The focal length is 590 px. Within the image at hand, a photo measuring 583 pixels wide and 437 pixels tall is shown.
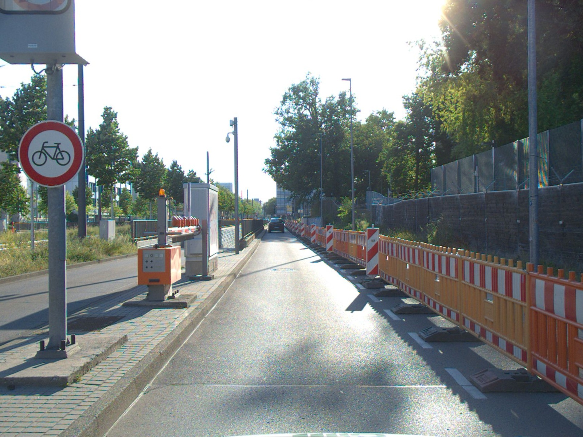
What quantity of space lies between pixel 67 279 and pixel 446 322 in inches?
412

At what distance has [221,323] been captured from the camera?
871cm

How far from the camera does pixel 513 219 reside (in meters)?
16.9

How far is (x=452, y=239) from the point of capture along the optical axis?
21514 mm

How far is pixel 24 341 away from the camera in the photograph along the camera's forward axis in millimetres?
6903

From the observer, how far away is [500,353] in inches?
266

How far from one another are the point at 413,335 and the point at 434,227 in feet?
58.3

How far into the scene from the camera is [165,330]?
24.6 feet

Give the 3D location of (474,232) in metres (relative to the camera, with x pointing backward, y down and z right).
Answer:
(-20.06, 0.47, 6.31)

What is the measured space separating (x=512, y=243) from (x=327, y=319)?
9.93m

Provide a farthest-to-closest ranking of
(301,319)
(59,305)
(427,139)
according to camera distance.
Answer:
(427,139)
(59,305)
(301,319)

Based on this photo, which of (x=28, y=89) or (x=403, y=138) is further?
(x=403, y=138)

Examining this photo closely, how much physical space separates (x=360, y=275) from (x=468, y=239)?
6.04 metres

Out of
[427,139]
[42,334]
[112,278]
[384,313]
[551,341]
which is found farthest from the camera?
[427,139]

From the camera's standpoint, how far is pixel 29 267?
16681 mm

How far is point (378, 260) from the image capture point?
1350 cm

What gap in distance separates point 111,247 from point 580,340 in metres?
22.0

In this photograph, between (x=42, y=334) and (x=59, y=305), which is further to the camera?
(x=59, y=305)

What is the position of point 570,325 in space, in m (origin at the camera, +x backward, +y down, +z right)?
(-4.77, 0.83, 2.29)

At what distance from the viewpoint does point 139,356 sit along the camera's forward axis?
19.7 feet

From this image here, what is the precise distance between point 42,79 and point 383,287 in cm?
1455

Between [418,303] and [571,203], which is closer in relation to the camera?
[418,303]

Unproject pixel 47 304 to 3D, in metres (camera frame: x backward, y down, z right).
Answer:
(-10.74, 1.47, -4.40)
